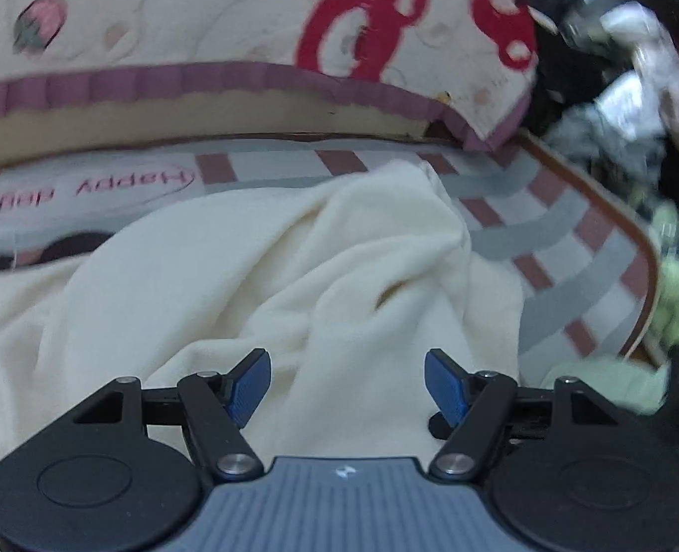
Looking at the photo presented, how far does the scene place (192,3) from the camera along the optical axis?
1.118 feet

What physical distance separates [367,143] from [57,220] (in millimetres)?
499

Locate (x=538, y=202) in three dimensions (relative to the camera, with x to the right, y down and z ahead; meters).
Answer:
(0.377, -0.141, 0.632)

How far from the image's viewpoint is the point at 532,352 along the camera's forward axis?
410 mm

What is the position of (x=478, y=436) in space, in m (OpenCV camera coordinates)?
(0.029, 0.034, 0.070)

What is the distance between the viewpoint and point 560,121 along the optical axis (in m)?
0.580

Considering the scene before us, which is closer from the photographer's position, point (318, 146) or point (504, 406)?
point (504, 406)

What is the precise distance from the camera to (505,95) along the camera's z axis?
0.570m

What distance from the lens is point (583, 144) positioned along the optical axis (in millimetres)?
560

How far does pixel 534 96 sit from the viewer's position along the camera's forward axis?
580 mm

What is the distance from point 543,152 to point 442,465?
0.720 metres

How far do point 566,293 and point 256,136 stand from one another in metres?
0.540

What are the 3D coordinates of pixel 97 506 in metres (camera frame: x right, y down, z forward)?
(-0.041, 0.038, 0.044)

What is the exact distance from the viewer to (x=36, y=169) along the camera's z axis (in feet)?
1.183

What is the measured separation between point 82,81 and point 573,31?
31.84 inches

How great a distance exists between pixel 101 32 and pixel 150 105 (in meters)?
0.133

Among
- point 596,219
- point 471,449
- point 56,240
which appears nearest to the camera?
point 471,449

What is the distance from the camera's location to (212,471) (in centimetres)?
6.2

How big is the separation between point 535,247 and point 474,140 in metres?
0.235

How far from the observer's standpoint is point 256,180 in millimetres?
472

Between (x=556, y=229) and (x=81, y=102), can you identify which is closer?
(x=81, y=102)

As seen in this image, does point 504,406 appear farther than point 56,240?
No

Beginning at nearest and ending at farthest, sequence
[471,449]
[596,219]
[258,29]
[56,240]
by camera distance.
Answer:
1. [471,449]
2. [56,240]
3. [258,29]
4. [596,219]
